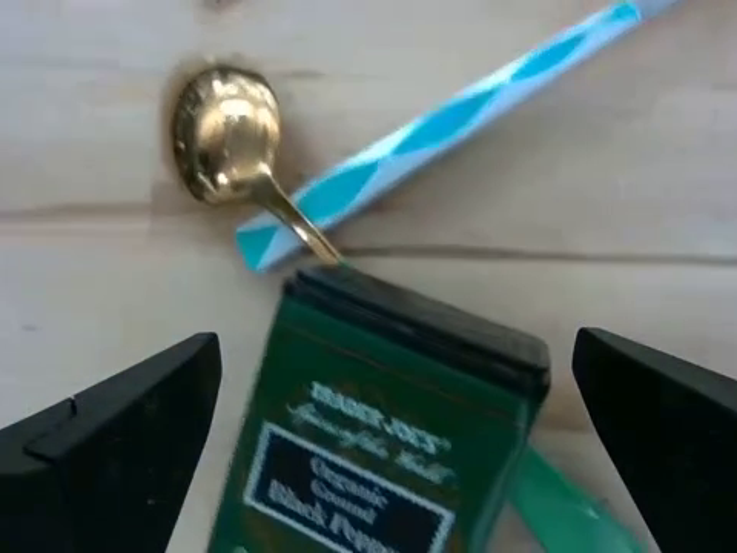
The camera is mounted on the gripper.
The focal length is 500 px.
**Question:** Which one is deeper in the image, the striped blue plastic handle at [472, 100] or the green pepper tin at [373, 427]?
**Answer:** the striped blue plastic handle

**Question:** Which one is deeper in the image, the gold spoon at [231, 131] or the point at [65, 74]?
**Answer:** the point at [65, 74]

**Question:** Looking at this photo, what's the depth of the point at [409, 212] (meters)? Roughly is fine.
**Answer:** 0.14 meters

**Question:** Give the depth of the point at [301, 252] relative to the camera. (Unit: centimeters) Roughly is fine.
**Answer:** 15 centimeters

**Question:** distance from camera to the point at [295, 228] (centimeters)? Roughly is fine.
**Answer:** 14 centimeters

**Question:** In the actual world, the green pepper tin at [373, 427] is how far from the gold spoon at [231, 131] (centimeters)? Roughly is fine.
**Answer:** 10 centimeters

